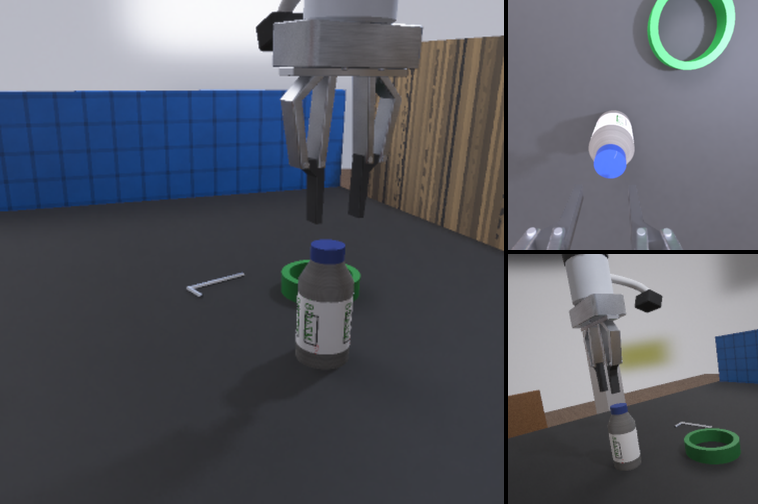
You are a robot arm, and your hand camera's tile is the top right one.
Question: Estimate the sideways and vertical offset of the roll of tape located at (721, 10) from the gripper's line of sight. Measure in inches.
Answer: right by 5.0; up by 6.0

Question: What's the left-right and up-down distance between where the gripper is pointing and the bottle located at (611, 144)? Measure in inches.
Answer: right by 0.2; up by 1.0

